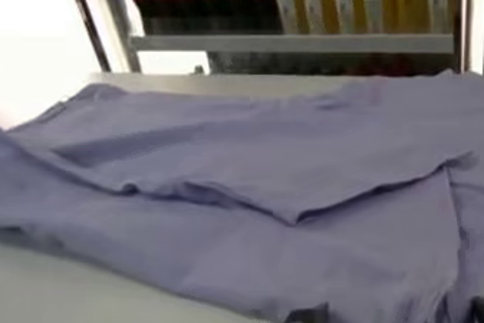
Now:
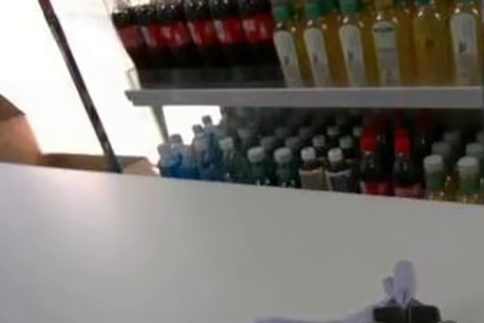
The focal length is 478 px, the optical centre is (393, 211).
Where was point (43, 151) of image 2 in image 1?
hidden
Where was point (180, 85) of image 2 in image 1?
[185, 32]
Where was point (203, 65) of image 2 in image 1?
[208, 13]
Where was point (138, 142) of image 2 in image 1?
hidden
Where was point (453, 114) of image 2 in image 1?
[425, 59]
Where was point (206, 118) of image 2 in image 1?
[198, 67]
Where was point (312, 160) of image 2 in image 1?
hidden
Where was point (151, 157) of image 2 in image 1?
hidden
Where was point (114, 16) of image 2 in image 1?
out of view
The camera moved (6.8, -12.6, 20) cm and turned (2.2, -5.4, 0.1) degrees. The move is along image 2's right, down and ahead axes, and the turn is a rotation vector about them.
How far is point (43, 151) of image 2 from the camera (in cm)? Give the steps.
In image 1: hidden, so can't triangulate
Depth ≈ 249.4 cm
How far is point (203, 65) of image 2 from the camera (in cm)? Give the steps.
In image 1: (208, 13)
Lens distortion: small
Corrected for the turn = (208, 13) rotated by (-2.2, 5.4, -0.1) degrees = (260, 40)
Shift in x = 260 - 203 = 57 px
Pixels from centre = 260 - 393 = -133 px
Depth = (focal length * move right - pixels from centre * move ahead) / shift = (478 * 6.8 - (-133) * 20) / 57 = (3250.4 - (-2660)) / 57 = 5910.4 / 57 = 103.7 cm
